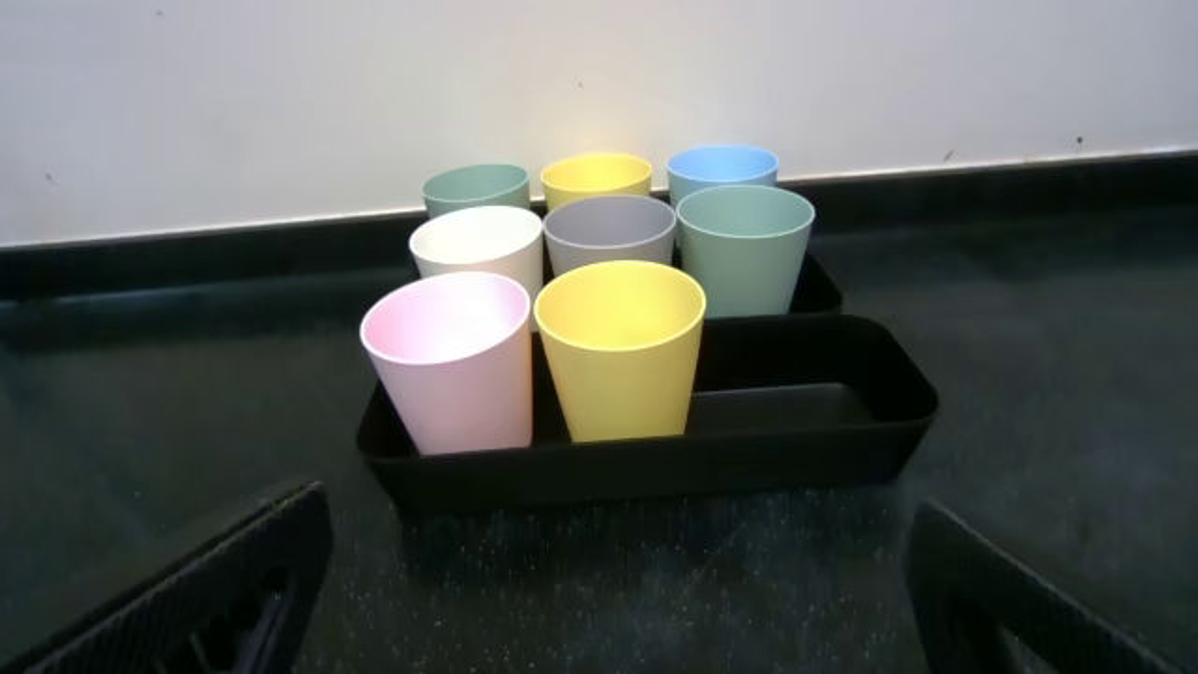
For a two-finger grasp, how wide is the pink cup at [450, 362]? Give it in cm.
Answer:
6.5
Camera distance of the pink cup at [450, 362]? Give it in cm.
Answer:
24.0
